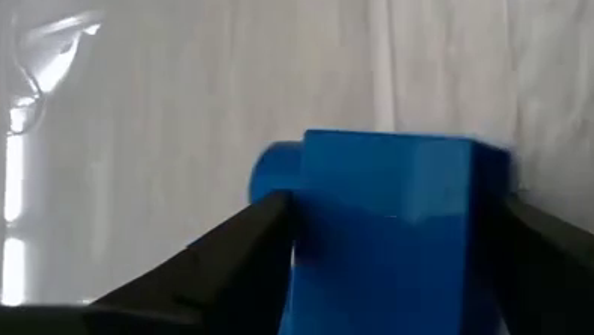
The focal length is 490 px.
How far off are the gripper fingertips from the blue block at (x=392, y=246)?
1.0 cm
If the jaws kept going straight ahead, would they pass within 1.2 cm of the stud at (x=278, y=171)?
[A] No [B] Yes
[A] No
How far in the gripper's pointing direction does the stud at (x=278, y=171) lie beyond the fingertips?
1.2 cm
